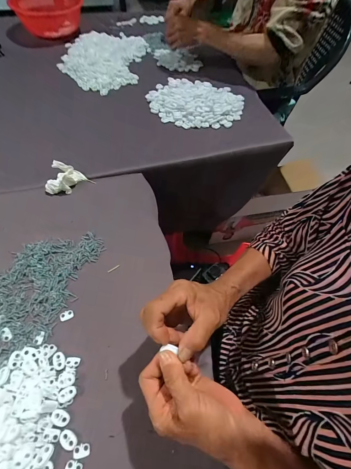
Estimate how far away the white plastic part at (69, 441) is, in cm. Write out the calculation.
Edge pixels: (68, 429), (68, 451)
Physical span ≈ 2.5 cm
Span in the image = 451 - 429 = 22 px
Focal length ≈ 250 px
Distance = focal length * physical span / span in the image = 250 * 2.5 / 22 = 28.4 cm
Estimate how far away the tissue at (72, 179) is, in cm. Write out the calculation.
Edge pixels: (46, 182), (94, 182)
Physical span ≈ 9.6 cm
Span in the image = 94 - 46 = 48 px
Distance = focal length * physical span / span in the image = 250 * 9.6 / 48 = 50.0 cm
